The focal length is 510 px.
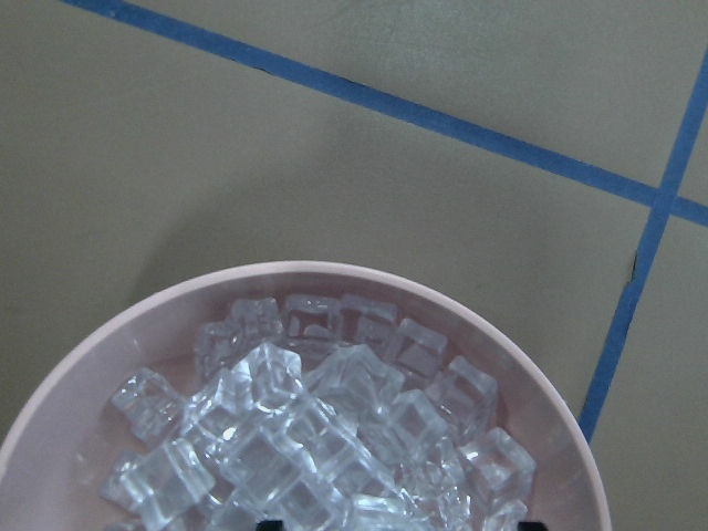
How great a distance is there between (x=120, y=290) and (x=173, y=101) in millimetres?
97

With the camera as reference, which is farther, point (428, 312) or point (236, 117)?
point (236, 117)

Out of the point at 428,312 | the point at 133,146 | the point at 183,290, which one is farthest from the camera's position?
the point at 133,146

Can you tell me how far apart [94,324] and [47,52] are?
135 mm

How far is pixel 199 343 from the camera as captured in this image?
21.2cm

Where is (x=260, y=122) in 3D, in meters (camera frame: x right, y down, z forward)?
(-0.047, -0.070, 0.252)

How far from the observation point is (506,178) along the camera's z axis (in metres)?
0.26

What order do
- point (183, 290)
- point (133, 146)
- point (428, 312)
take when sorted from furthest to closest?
point (133, 146), point (428, 312), point (183, 290)

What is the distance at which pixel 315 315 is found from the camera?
0.21 metres

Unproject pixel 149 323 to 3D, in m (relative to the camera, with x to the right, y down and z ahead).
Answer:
(-0.069, 0.020, 0.171)

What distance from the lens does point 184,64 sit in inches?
9.84

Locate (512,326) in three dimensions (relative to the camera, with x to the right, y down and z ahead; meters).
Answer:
(0.080, 0.032, 0.261)

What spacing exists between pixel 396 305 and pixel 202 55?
0.16 metres

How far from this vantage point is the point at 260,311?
0.21 m

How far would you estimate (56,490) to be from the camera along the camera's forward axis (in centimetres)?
18.8

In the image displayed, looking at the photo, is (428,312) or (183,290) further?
(428,312)

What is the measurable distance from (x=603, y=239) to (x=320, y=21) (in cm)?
17.9

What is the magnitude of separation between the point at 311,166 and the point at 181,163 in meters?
0.06

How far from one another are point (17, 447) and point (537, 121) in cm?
25.4

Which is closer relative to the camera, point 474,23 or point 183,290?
point 183,290

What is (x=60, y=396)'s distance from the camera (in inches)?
6.44

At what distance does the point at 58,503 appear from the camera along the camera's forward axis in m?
0.19

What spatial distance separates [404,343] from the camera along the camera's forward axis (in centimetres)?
20.4
